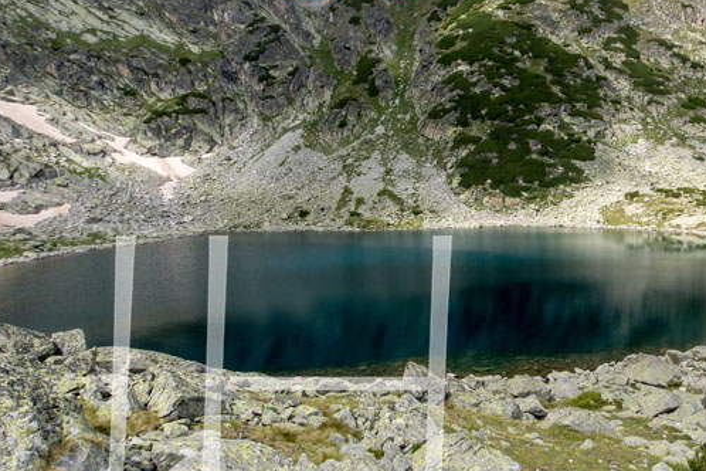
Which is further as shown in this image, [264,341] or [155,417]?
[264,341]

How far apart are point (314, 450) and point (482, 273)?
45.1 meters

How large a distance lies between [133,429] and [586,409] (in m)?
16.4

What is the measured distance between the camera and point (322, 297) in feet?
153

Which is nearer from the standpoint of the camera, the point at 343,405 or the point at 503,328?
the point at 343,405

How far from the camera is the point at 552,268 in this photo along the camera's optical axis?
5457 cm

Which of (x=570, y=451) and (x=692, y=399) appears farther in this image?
(x=692, y=399)

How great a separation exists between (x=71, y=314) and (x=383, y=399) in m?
31.9

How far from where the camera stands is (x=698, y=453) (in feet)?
37.4

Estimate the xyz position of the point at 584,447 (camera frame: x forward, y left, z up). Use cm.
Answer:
(1388, -721, -655)

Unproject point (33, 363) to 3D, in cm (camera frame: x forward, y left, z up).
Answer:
(1340, 710, -298)

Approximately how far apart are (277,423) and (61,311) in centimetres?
3457

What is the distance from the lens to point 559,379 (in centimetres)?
2413

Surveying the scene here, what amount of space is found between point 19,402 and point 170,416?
471 centimetres

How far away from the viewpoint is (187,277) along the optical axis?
5740 cm

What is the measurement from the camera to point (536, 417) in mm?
18918

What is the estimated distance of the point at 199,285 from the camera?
174ft

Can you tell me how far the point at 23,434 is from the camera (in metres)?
8.79

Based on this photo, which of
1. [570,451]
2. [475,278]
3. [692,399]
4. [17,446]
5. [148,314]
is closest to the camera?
[17,446]

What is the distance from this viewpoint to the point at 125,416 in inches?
479

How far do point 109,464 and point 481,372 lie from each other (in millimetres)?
22021

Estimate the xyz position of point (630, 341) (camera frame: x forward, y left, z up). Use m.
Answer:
(30.68, -19.52, -7.52)

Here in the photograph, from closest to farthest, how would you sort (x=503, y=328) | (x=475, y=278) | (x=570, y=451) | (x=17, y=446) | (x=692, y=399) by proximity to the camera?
(x=17, y=446), (x=570, y=451), (x=692, y=399), (x=503, y=328), (x=475, y=278)
